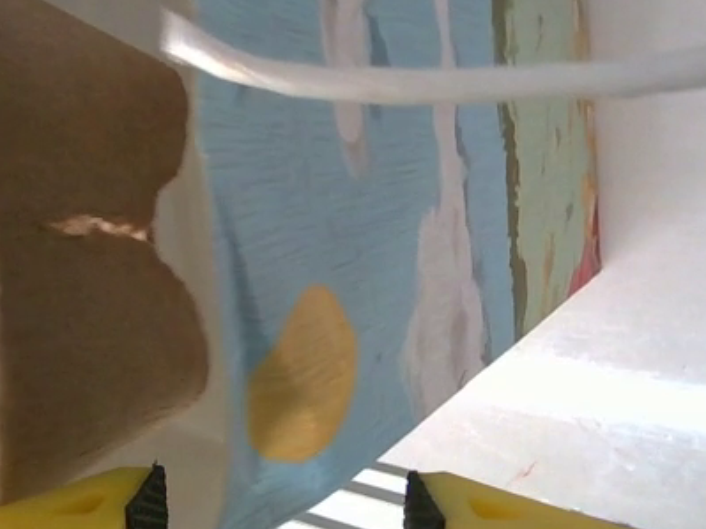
With point 34,20 set to zero depth, point 579,413 sits at 25.3 cm.
Out of point 101,414 and point 609,280, closest to the camera is point 101,414.
The estimated depth of point 595,227 from the camera is 31.5 cm.
Seen from the camera, point 48,98 lies at a depth of 8.7 cm.
